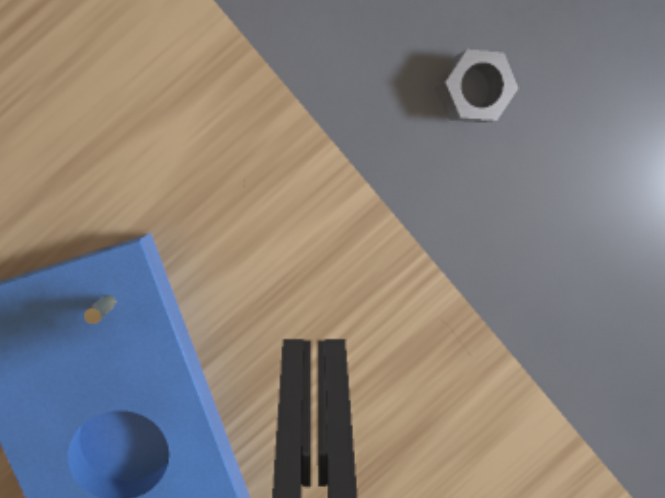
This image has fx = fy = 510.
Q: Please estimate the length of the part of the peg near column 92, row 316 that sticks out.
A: 1.3 centimetres.
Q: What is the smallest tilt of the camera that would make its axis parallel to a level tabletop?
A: 77°.
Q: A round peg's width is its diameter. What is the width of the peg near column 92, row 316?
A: 0.4 centimetres.
